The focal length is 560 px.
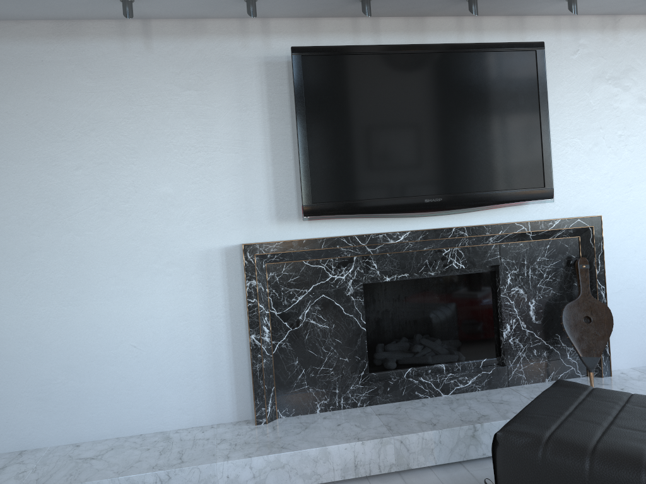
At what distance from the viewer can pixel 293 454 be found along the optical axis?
207cm

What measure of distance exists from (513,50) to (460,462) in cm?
177

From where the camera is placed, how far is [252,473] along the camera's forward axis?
204 centimetres

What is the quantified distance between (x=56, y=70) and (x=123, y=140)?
0.38 m

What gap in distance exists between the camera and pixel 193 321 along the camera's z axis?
2.38 meters

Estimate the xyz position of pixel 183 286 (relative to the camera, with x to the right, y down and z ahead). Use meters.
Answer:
(-0.59, 0.28, 2.37)

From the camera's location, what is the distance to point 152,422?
7.72ft

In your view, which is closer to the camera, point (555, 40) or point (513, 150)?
point (513, 150)

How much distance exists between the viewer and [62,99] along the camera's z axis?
7.49 feet

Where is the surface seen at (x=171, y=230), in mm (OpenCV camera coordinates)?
(-638, 48, 2362)

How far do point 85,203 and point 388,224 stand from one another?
1297 mm

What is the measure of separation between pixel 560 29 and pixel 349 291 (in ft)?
5.30

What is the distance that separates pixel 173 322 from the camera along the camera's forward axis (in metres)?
2.37

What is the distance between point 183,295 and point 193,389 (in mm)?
407

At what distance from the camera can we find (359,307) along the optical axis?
2.48 metres

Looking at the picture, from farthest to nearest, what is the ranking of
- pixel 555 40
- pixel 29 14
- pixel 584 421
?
pixel 555 40 → pixel 29 14 → pixel 584 421

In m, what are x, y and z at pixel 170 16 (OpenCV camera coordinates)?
(-0.64, -0.85, 2.32)

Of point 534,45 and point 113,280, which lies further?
point 534,45

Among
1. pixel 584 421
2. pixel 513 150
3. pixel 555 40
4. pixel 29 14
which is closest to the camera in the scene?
pixel 584 421

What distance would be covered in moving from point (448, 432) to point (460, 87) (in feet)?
4.74

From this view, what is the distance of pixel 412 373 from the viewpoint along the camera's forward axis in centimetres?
256

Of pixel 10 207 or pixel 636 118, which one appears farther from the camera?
pixel 636 118

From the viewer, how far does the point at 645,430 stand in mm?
1530
